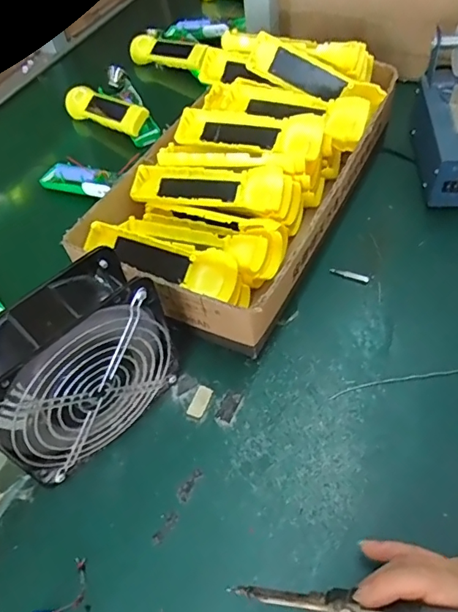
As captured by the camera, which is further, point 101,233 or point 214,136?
point 214,136

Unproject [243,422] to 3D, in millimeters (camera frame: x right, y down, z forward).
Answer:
(13, 103, 430)

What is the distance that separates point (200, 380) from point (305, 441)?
0.11 meters

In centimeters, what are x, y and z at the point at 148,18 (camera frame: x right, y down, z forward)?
(-22.3, -79.5, 134.6)

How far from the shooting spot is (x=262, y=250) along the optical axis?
0.48 metres

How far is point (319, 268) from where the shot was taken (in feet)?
1.75

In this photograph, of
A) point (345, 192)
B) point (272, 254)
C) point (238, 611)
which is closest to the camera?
point (238, 611)

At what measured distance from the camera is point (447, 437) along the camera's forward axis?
40.9cm

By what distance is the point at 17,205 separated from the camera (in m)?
1.09

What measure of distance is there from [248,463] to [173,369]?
106 millimetres

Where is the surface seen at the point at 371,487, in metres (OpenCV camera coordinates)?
(0.114, 0.144, 0.387)

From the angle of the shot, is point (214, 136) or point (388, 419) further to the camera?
point (214, 136)

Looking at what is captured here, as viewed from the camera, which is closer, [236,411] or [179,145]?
[236,411]

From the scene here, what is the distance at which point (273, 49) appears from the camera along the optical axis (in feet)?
1.92

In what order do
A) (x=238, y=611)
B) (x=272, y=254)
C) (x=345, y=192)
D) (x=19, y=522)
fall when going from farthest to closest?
(x=345, y=192)
(x=272, y=254)
(x=19, y=522)
(x=238, y=611)

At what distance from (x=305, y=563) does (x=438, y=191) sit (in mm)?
417

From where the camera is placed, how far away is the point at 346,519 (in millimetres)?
374

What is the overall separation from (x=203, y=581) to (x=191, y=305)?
0.22 metres

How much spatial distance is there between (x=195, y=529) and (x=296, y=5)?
80.1 centimetres

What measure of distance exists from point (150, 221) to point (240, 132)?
0.15 metres

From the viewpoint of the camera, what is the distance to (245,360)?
46.7cm

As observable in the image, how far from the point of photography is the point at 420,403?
1.407 feet

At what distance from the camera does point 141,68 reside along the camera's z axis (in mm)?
941
